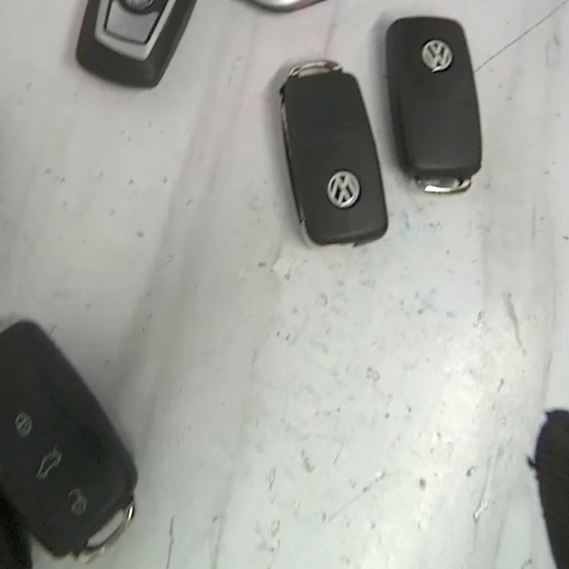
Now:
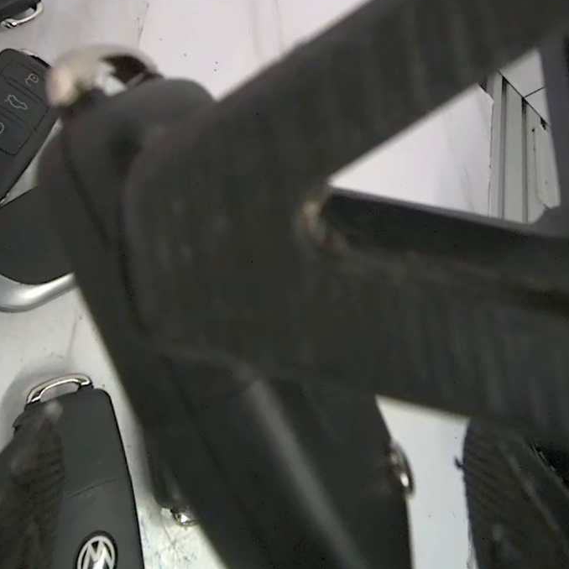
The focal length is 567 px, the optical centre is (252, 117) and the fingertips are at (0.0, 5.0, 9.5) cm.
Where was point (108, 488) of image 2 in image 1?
[353, 141]
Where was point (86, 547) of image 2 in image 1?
[335, 177]
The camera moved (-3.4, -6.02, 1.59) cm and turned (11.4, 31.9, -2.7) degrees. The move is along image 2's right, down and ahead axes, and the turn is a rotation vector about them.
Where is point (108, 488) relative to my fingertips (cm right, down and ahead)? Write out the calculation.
In image 1: (353, 141)
Lens distortion: small, but non-square pixels can throw off triangulation
Depth ≈ 17.8 cm
Right of the camera ≈ -4.6 cm
Down from the camera ≈ 11.0 cm
Offset = (right, down, depth) - fingertips = (-4.6, 11.0, 17.8) - (0.0, 5.0, 9.5) = (-4.6, 6.0, 8.3) cm
If I closed now, would that point be between the fingertips? no
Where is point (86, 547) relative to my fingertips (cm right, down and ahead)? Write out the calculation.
In image 1: (335, 177)
Lens distortion: small, but non-square pixels can throw off triangulation
Depth ≈ 16.8 cm
Right of the camera ≈ -5.0 cm
Down from the camera ≈ 12.0 cm
Offset = (right, down, depth) - fingertips = (-5.0, 12.0, 16.8) - (0.0, 5.0, 9.5) = (-5.0, 7.0, 7.3) cm
If I closed now, would that point be between the fingertips? no
